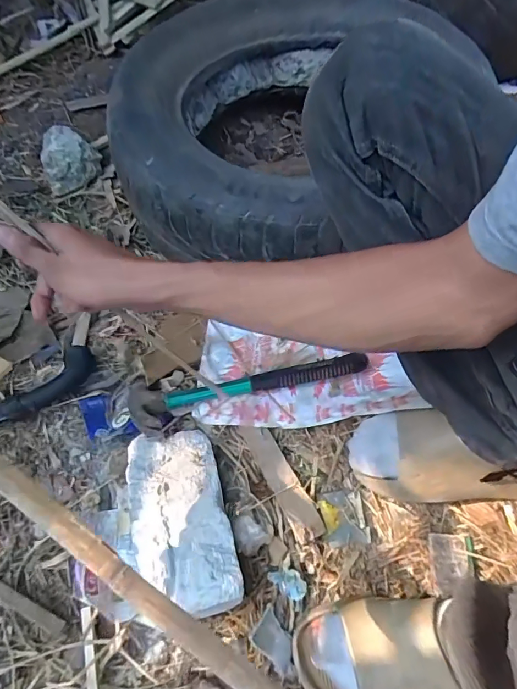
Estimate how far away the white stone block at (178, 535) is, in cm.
49.7
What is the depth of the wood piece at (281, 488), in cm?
54.3
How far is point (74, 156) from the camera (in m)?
0.780
